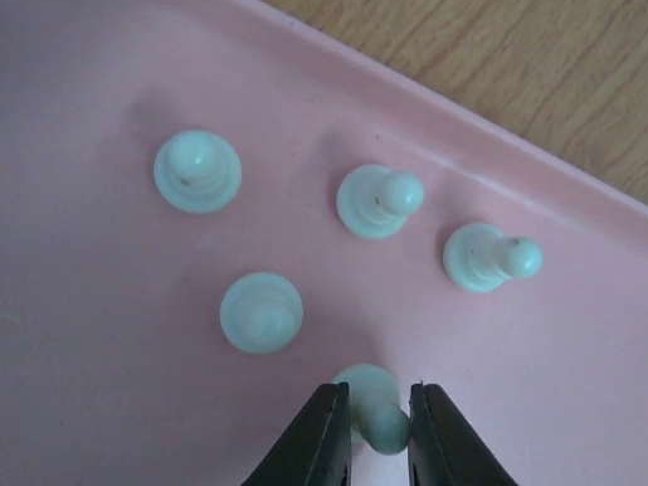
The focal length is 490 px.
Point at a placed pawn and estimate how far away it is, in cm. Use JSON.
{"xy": [196, 165], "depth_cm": 7.7}
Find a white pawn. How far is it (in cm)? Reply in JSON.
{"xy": [485, 258], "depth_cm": 10.3}
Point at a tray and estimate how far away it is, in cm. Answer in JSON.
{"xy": [602, 373], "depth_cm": 12.4}
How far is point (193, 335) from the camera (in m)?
0.096
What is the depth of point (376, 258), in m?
0.108
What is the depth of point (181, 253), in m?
0.096
